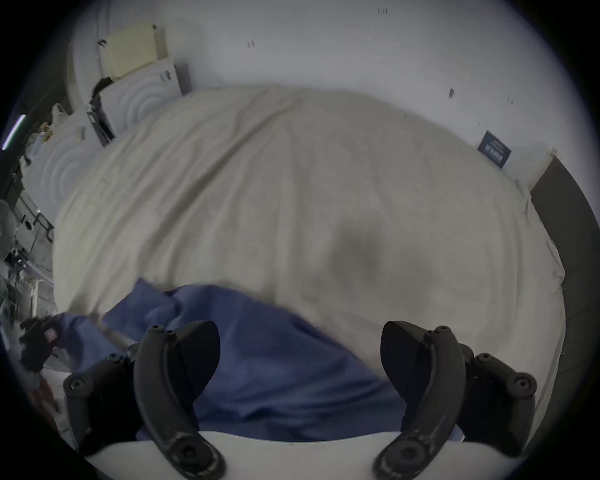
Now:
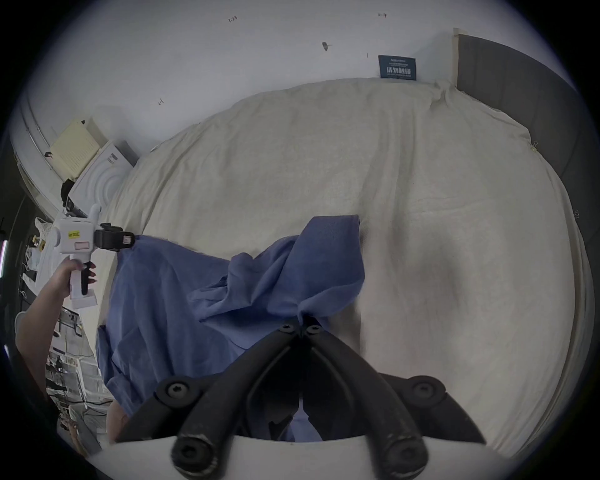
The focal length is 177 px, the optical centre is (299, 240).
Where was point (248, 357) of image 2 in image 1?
on the gripper
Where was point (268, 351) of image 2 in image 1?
on the gripper
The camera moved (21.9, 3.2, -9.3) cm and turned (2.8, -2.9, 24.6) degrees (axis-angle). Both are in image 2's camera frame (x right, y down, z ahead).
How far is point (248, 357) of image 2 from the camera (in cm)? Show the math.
In image 1: it moves with the camera, so can't triangulate
Depth by eye ≈ 6.3 cm
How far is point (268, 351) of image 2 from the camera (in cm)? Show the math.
In image 1: it moves with the camera, so can't triangulate
Depth by eye ≈ 6.9 cm
